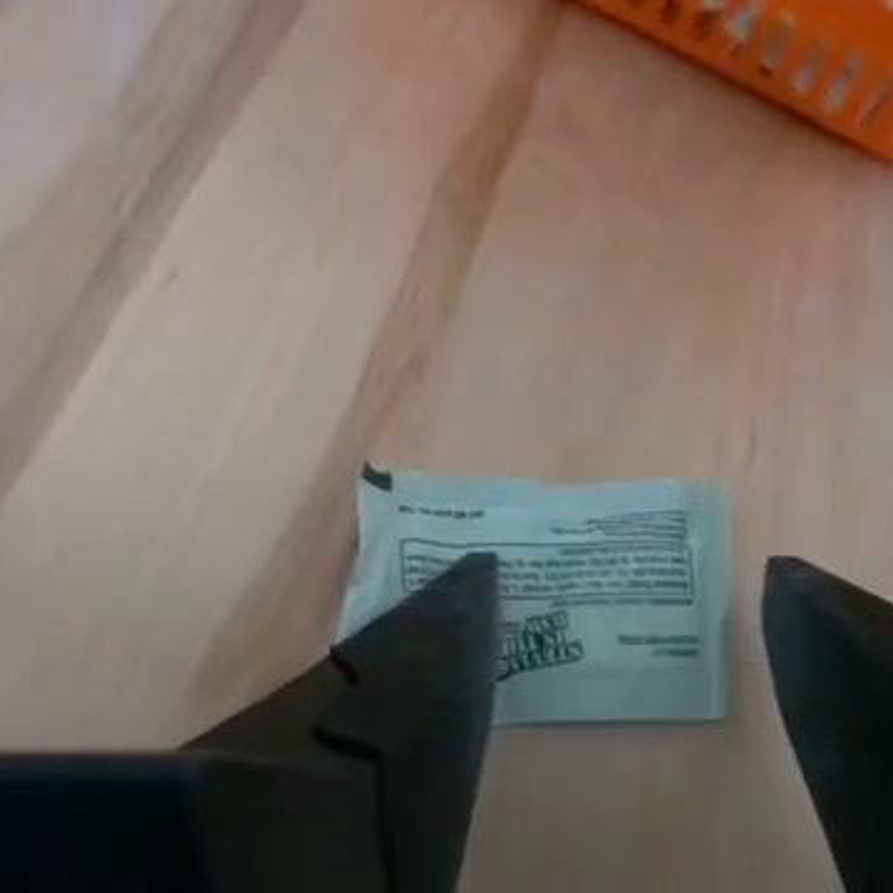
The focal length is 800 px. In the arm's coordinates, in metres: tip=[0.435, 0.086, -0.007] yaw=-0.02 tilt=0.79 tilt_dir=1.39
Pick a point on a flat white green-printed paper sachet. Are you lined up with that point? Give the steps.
Flat white green-printed paper sachet: pixel (542, 591)
Spot straight below the gripper: (628, 589)
Error right in the picture ≈ -0.012 m
Error up in the picture ≈ -0.001 m
Picture right, in the arm's axes = (cos(yaw), sin(yaw)) = (cos(-0.02), sin(-0.02)) = (1.000, -0.020)
Picture up, in the arm's axes = (-sin(yaw), cos(yaw)) = (0.020, 1.000)
Move = error right * picture right + error up * picture up = -0.012 * (1.000, -0.020) + (-0.001) * (0.020, 1.000) = (-0.012, -0.001) m
Goal = tip + move = (0.435, 0.086) + (-0.012, -0.001) = (0.423, 0.085) m
Length of the move = sqrt((-0.012)^2 + (-0.001)^2) = 0.012 m
Lined up (within 0.02 m)? 0.012 < 0.02, so yes
